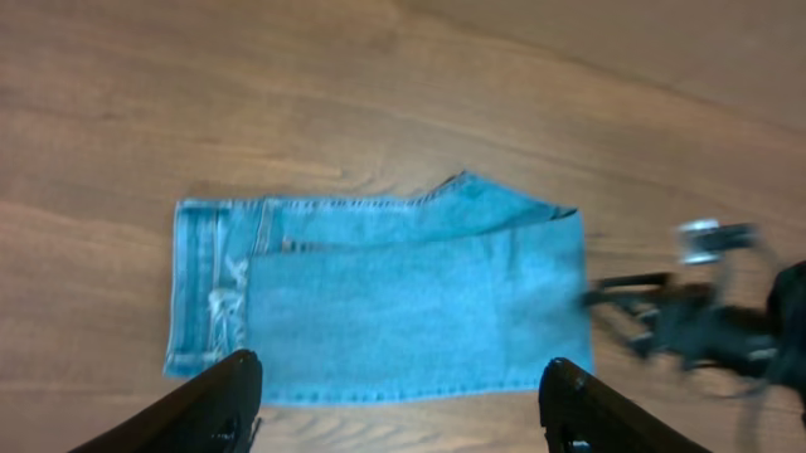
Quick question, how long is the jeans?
0.493 m
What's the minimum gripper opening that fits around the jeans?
0.240 m
